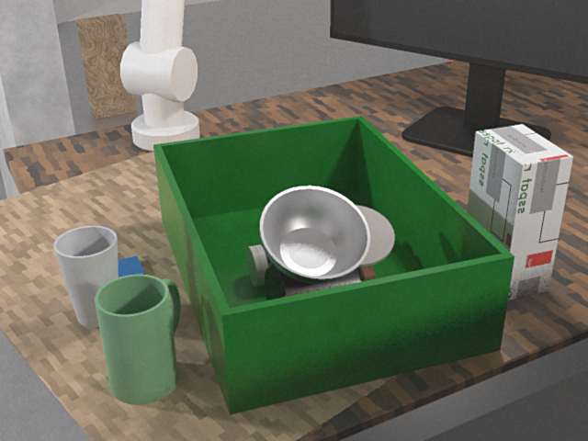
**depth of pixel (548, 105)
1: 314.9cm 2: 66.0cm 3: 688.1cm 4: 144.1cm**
4

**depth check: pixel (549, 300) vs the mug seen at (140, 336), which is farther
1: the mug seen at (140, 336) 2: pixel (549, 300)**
2

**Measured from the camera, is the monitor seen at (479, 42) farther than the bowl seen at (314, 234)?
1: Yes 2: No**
1

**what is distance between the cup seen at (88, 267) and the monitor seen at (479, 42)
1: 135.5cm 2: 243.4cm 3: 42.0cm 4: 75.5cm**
4

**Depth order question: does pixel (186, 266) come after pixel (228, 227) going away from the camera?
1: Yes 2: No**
2

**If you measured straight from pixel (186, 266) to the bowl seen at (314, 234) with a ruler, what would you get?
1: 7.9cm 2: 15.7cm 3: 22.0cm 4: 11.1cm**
2

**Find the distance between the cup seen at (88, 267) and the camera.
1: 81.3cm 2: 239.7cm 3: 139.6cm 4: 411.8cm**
1

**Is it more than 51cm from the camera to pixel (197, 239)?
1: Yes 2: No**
1

